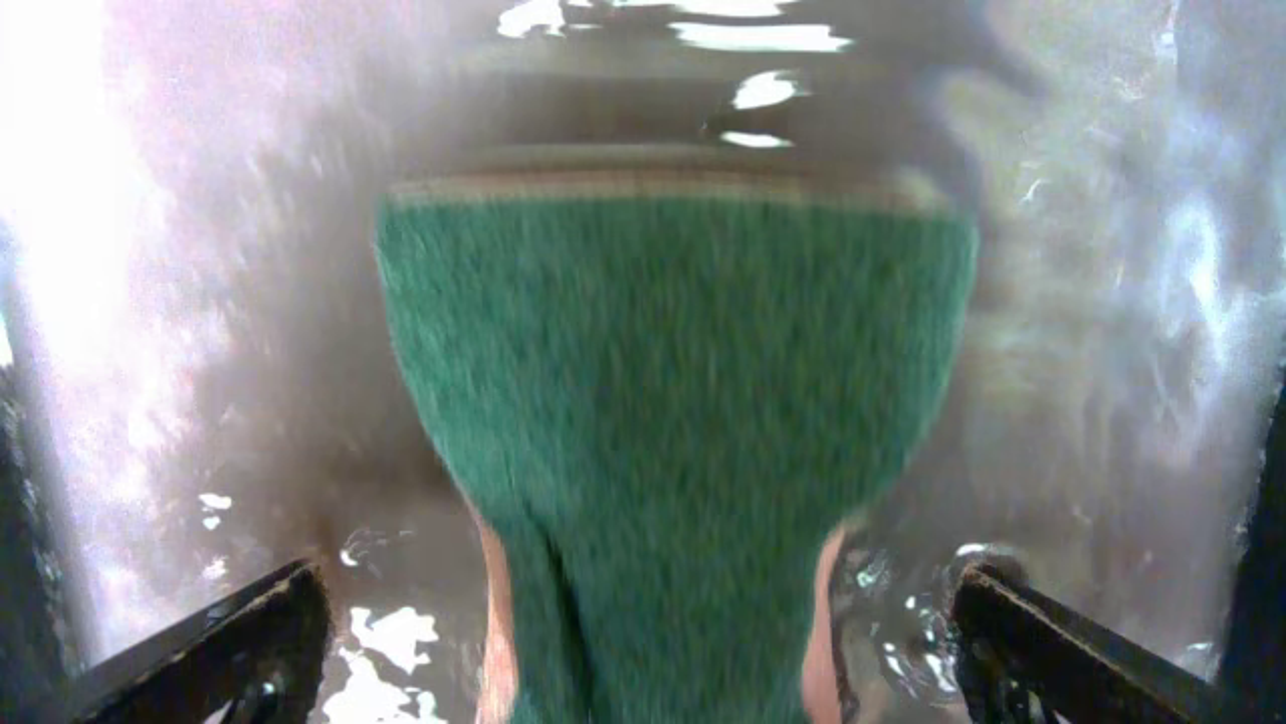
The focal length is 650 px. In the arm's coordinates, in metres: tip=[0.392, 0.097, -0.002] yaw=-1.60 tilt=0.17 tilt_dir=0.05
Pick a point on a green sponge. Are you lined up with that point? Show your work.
Green sponge: pixel (676, 348)
Spot straight below the gripper: (636, 594)
Gap right in the image ≈ 0.005 m
Gap up in the image ≈ 0.043 m
Image right, in the arm's axes = (cos(yaw), sin(yaw)) = (cos(-1.60), sin(-1.60)) = (-0.029, -1.000)
Image up, in the arm's axes = (-sin(yaw), cos(yaw)) = (1.000, -0.029)
Move = gap right × image right + gap up × image up = 0.005 × (-0.029, -1.000) + 0.043 × (1.000, -0.029) = (0.043, -0.006) m
New position = tip + move = (0.392, 0.097) + (0.043, -0.006) = (0.435, 0.091) m
Distance to move = √(0.043² + (-0.006)²) = 0.043 m
Lined up (within 0.02 m)? 0.043 ≥ 0.02, so no
